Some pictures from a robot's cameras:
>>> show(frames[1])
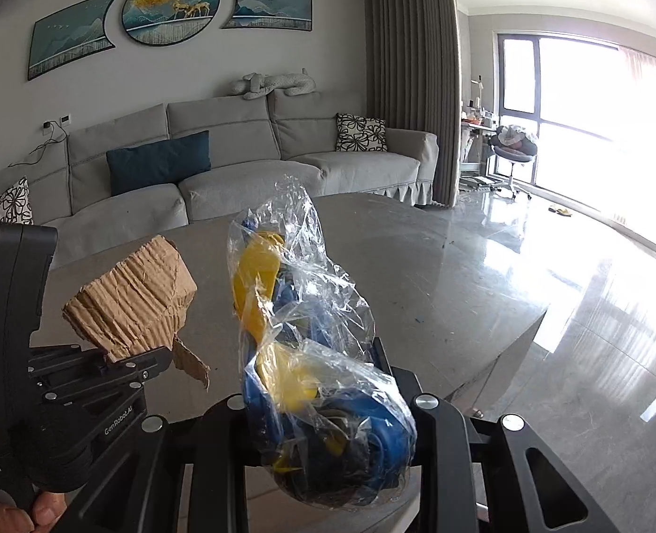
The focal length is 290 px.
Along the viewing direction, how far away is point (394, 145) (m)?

1.96 m

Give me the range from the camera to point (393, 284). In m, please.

0.42 m

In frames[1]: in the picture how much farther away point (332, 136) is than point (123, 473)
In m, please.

1.96 m

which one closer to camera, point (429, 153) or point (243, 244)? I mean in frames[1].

point (243, 244)

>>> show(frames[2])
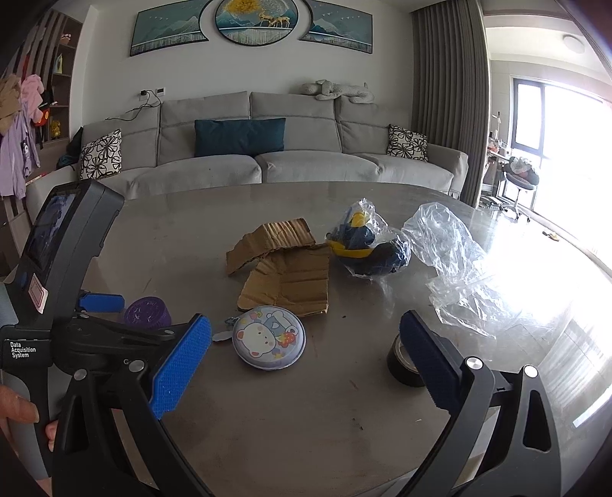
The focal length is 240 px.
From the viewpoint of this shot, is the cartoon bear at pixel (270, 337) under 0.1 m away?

no

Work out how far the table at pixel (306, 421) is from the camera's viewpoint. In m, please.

0.12 m

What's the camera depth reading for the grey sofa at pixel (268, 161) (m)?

1.23 m

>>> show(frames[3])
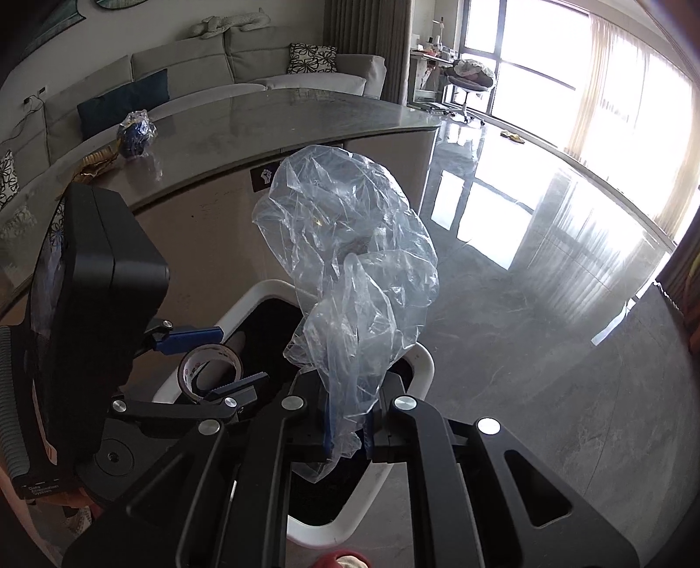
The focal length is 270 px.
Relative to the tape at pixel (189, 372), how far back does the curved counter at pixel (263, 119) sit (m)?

0.20 m

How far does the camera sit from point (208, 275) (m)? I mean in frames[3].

0.28 m

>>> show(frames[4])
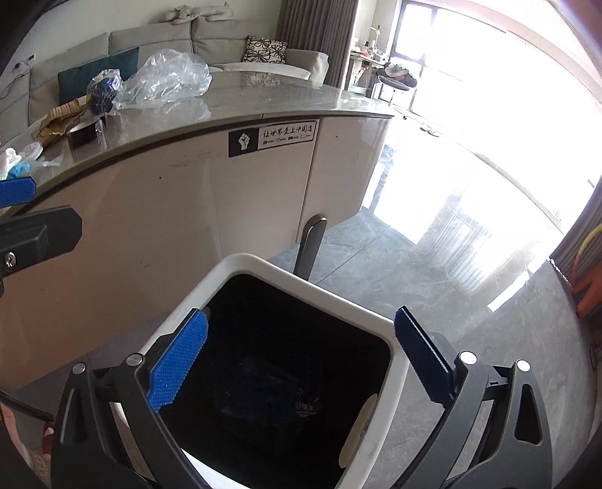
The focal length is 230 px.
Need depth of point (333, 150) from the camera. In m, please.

0.31 m

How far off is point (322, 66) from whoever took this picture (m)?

1.50 m

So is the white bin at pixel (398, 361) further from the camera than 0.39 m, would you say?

no

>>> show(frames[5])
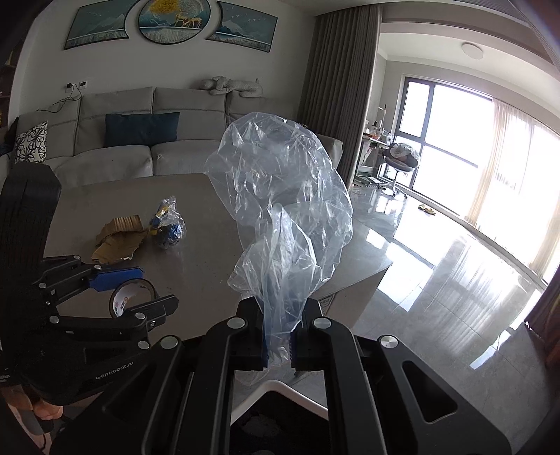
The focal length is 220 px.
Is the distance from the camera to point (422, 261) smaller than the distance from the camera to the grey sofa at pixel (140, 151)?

no

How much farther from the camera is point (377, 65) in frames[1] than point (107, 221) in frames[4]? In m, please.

1.97 m

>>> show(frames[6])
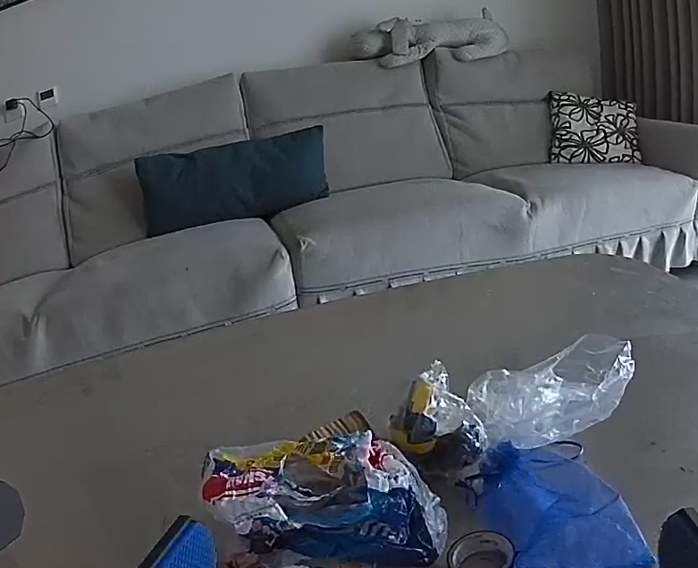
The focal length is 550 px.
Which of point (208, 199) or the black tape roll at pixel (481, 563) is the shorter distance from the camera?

the black tape roll at pixel (481, 563)

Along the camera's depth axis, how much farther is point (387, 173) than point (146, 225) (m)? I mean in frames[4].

0.95 m

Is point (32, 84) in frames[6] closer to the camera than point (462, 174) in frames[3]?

no

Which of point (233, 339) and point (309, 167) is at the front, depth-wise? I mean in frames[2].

point (233, 339)

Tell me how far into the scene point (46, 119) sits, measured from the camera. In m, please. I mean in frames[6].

1.90 m

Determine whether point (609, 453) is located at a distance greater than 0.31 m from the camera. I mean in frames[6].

yes

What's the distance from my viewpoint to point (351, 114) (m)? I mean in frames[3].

0.36 m

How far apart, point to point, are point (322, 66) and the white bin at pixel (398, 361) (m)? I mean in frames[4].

2.10 m

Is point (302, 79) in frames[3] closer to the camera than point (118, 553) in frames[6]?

no

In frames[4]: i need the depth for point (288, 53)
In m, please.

1.53 m

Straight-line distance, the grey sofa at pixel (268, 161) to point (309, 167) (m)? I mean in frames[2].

0.23 m

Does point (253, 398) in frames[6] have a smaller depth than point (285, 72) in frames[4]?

yes

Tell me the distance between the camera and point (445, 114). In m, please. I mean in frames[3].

2.51 m

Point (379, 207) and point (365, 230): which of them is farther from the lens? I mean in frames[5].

point (379, 207)

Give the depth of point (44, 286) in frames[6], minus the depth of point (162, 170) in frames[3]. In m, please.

1.28 m

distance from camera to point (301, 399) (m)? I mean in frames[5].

0.26 m

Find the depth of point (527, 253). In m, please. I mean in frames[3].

0.82 m

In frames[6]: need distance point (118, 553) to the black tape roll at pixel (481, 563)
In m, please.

0.30 m

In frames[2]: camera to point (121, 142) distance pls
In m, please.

1.22 m

